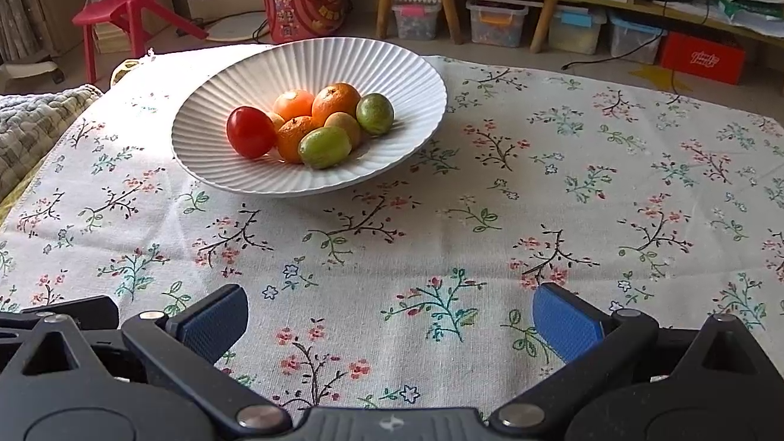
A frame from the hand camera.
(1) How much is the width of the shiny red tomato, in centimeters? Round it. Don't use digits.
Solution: three centimetres
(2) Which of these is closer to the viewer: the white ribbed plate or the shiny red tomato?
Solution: the shiny red tomato
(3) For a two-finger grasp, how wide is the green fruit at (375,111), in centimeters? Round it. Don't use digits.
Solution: three centimetres
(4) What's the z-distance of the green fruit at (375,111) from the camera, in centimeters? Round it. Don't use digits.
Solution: thirty-one centimetres
